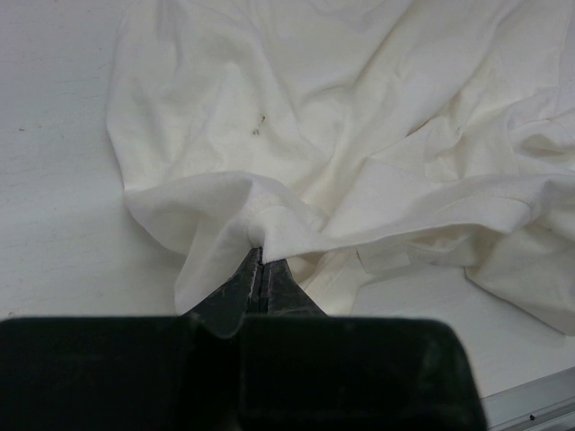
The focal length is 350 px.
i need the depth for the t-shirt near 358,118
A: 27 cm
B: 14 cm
A: 27 cm
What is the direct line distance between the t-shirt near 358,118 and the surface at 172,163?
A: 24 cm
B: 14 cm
B: 14 cm
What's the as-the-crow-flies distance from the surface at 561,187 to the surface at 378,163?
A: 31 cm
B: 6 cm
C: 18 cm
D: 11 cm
D: 11 cm
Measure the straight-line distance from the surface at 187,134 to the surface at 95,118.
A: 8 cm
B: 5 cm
A: 8 cm
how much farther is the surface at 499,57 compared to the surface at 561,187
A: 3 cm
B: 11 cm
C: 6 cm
B: 11 cm
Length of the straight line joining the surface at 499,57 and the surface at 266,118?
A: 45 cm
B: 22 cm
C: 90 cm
B: 22 cm
